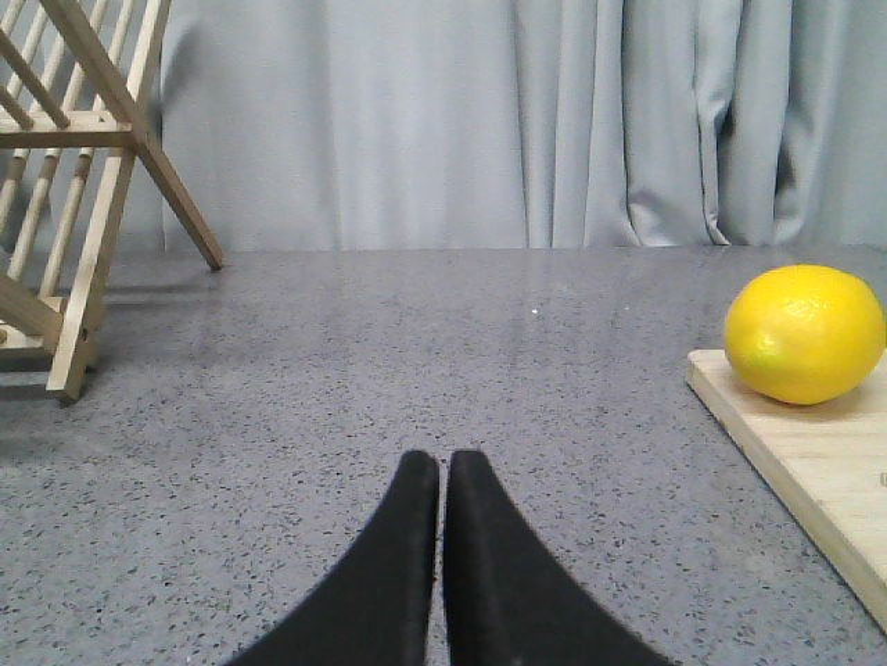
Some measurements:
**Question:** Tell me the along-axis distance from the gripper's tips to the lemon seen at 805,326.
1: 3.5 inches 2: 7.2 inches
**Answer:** 2

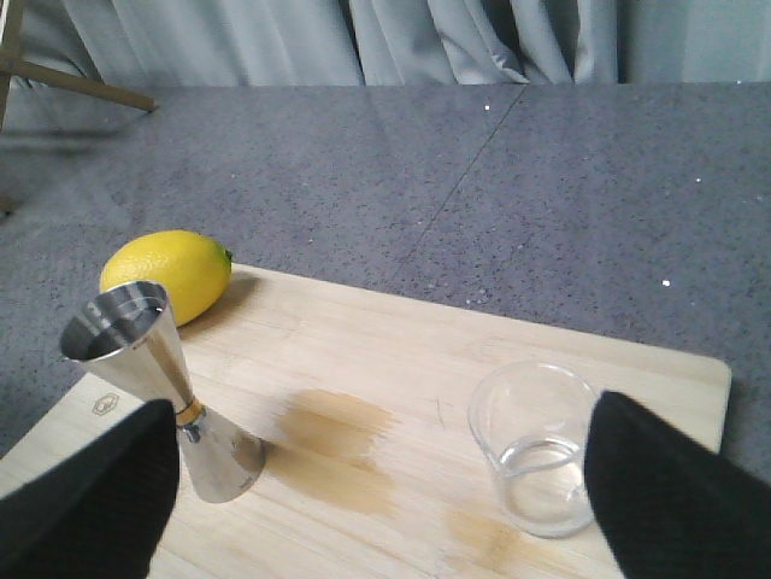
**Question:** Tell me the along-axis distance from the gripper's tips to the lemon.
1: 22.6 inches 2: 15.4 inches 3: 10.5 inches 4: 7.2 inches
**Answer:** 3

